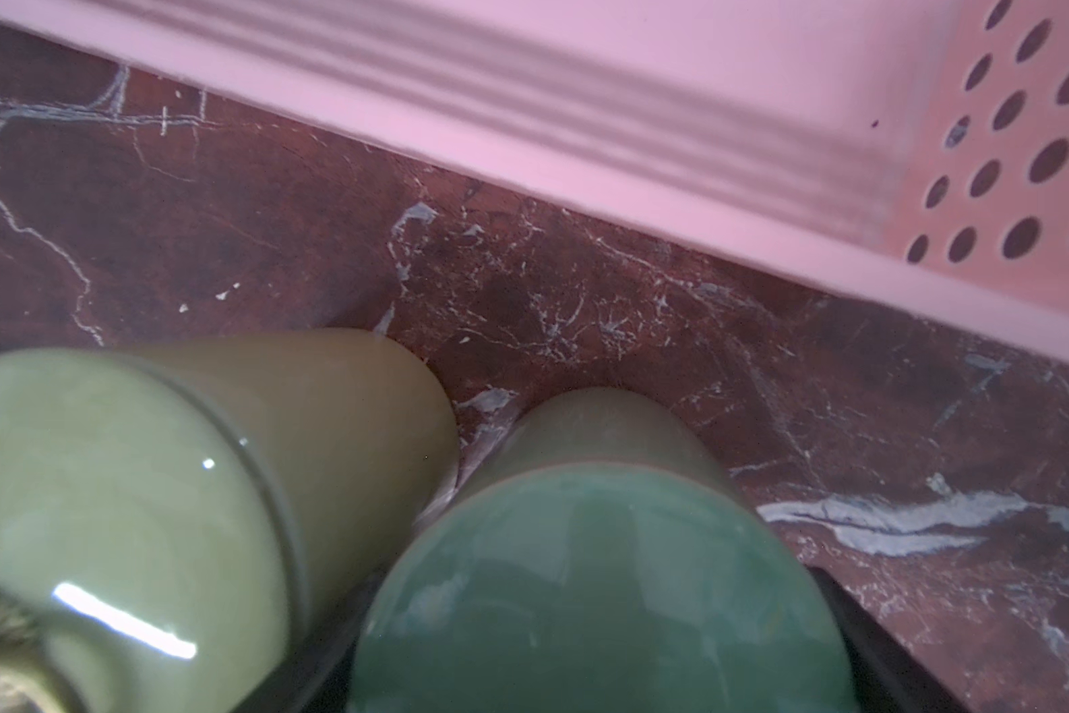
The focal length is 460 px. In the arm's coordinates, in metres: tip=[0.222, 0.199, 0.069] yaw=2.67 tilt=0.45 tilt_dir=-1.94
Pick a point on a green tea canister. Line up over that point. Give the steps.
Green tea canister: pixel (590, 604)
Going straight down, the gripper lands at: (596, 590)
Error right in the image: about 0.000 m
Error up in the image: about 0.015 m (measured in the arm's xy plane; from this camera angle, the point appears below the landing spot)
Image right, in the arm's axes = (cos(yaw), sin(yaw)) = (cos(2.67), sin(2.67)) = (-0.891, 0.454)
Image up, in the arm's axes = (-sin(yaw), cos(yaw)) = (-0.454, -0.891)
Move = error right * image right + error up * image up = 0.000 * (-0.891, 0.454) + 0.015 * (-0.454, -0.891) = (-0.007, -0.013) m
Goal = tip + move = (0.222, 0.199) + (-0.007, -0.013) = (0.215, 0.186) m
Length of the move = sqrt((-0.007)^2 + (-0.013)^2) = 0.015 m
Already lined up (within 0.02 m)? 0.015 < 0.02, so yes
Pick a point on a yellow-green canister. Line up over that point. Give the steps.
Yellow-green canister: pixel (168, 492)
Going straight down, the gripper lands at: (596, 590)
Error right in the image: about -0.065 m
Error up in the image: about 0.028 m
Image right, in the arm's axes = (cos(yaw), sin(yaw)) = (cos(2.67), sin(2.67)) = (-0.891, 0.454)
Image up, in the arm's axes = (-sin(yaw), cos(yaw)) = (-0.454, -0.891)
Move = error right * image right + error up * image up = -0.065 * (-0.891, 0.454) + 0.028 * (-0.454, -0.891) = (0.045, -0.054) m
Goal = tip + move = (0.222, 0.199) + (0.045, -0.054) = (0.267, 0.145) m
Length of the move = sqrt(0.045^2 + (-0.054)^2) = 0.070 m
Already lined up (within 0.02 m)? 0.070 >= 0.02, so no
